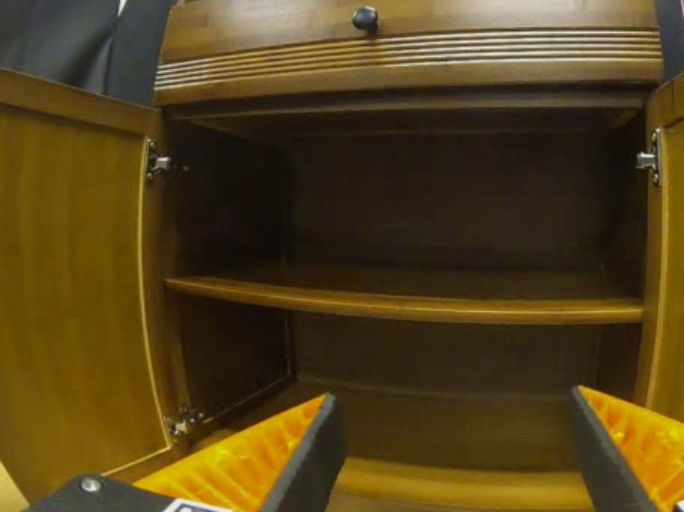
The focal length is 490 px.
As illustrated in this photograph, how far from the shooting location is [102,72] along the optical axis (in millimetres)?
1199

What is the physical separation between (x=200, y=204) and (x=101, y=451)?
38.1 cm

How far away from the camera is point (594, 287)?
1.806 feet

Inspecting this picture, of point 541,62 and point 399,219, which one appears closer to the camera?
point 541,62

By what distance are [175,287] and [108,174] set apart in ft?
0.56

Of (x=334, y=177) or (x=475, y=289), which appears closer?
(x=475, y=289)

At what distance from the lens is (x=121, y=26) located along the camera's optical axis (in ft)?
3.79

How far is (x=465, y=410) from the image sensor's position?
797 mm

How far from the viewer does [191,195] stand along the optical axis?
0.61 metres

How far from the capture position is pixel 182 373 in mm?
597

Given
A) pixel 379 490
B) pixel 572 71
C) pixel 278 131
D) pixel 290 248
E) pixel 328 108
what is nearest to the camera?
pixel 572 71

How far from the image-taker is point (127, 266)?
50.3 centimetres

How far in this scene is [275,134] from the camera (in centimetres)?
70.5

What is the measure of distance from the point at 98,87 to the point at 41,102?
102.6cm

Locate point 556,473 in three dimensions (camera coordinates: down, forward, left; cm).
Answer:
(34.9, 54.5, -26.3)

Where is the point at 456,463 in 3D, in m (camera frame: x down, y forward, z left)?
(0.340, 0.615, -0.142)

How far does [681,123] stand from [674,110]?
1.7cm

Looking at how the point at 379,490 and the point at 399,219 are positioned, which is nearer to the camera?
the point at 379,490

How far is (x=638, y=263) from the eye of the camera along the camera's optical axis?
45.3 centimetres

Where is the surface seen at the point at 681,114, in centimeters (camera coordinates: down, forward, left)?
(-12.2, 30.4, -27.5)

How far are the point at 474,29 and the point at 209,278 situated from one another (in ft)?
1.50

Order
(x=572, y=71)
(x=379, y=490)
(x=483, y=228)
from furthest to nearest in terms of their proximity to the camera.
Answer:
(x=483, y=228) > (x=379, y=490) > (x=572, y=71)

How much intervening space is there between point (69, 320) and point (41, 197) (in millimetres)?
134
